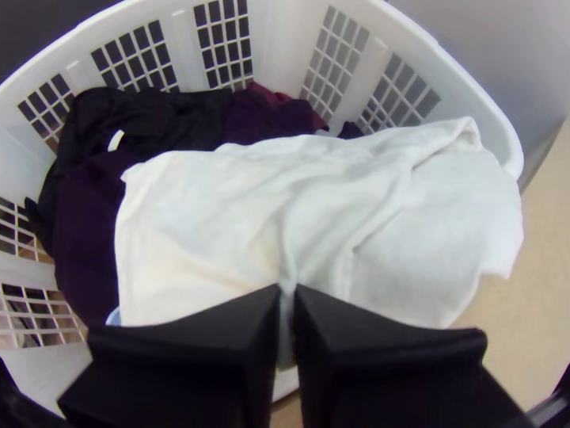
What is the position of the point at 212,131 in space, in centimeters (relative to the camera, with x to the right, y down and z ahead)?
(-8.9, -10.3, 31.9)

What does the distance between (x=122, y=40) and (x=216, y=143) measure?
0.195m

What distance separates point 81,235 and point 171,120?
0.562 ft

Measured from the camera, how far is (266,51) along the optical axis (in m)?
0.385

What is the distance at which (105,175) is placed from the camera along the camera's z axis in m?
0.249

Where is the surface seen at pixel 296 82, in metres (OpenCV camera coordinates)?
(0.019, -0.221, 0.423)

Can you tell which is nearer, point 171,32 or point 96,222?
point 96,222

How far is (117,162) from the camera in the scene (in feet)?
0.863

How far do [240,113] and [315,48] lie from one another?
0.151 m

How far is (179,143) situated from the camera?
29.8 centimetres

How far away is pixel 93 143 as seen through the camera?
278 millimetres

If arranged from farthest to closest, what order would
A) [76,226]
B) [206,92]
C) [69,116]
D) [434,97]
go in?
[206,92] > [69,116] > [434,97] > [76,226]

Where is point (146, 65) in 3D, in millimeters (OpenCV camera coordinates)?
(-192, -208, 304)

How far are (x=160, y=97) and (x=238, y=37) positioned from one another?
149mm

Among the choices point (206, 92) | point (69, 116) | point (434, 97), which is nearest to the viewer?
point (434, 97)

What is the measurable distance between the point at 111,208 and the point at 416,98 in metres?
0.342

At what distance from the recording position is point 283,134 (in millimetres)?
389

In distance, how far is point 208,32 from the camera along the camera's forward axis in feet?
1.032

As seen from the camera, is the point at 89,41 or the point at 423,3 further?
the point at 423,3

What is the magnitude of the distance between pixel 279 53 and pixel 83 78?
29.9 centimetres

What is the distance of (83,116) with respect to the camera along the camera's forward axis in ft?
0.876

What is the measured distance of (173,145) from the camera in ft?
0.967

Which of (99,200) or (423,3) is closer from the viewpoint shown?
(99,200)
